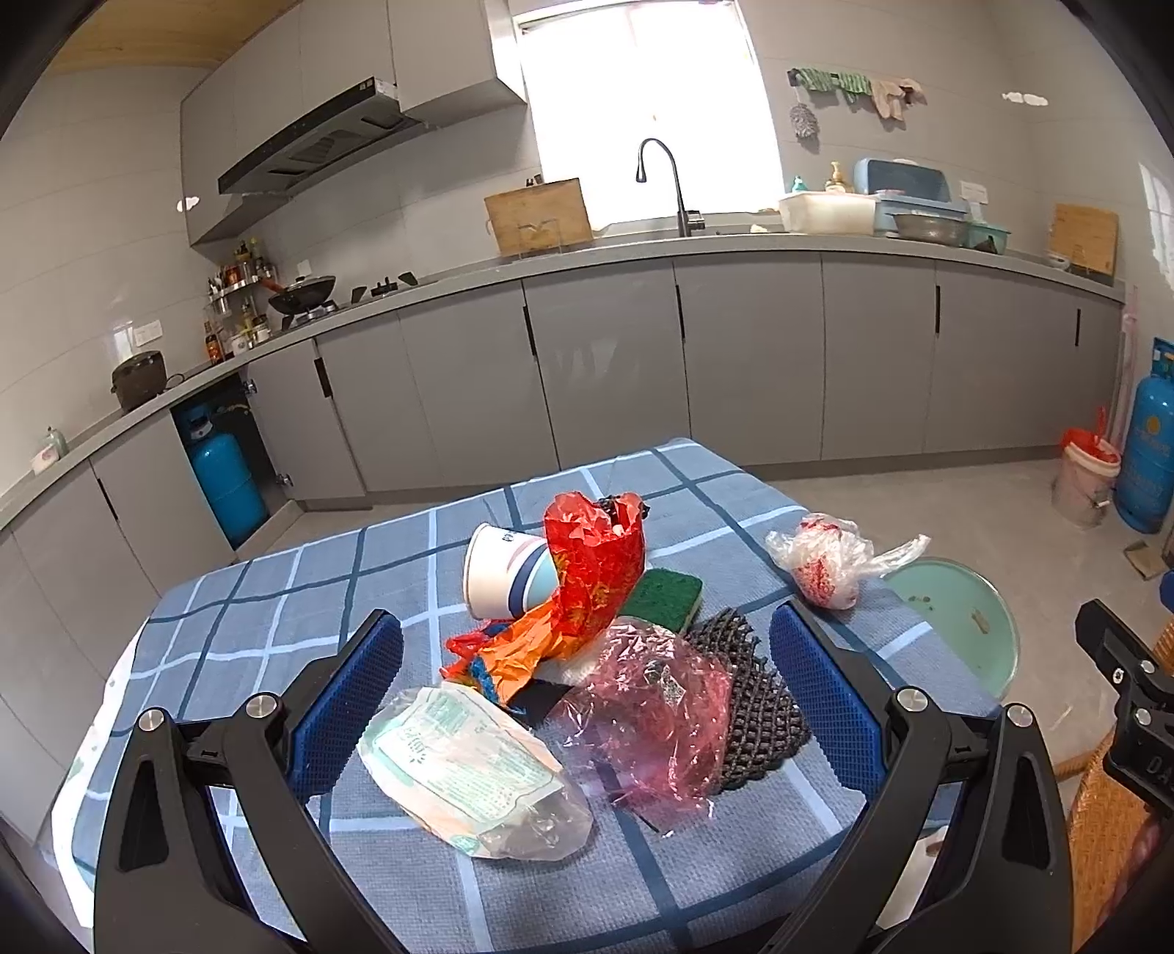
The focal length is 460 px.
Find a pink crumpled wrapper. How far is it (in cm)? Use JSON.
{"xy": [650, 716], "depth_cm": 22.0}
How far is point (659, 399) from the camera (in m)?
1.315
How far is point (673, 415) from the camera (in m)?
1.331
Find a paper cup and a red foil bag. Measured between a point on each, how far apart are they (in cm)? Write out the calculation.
Paper cup: pixel (503, 569), depth ≈ 29.6 cm
Red foil bag: pixel (599, 566), depth ≈ 21.3 cm
Offset across the image ≈ 6.3 cm
Depth offset = 29.6 - 21.3 = 8.3 cm
Distance = √(offset across the image² + depth offset²) = √(6.3² + 8.3²) = 10.4 cm
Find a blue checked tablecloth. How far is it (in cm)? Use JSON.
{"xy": [309, 588], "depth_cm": 47.4}
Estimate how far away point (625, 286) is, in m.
1.161
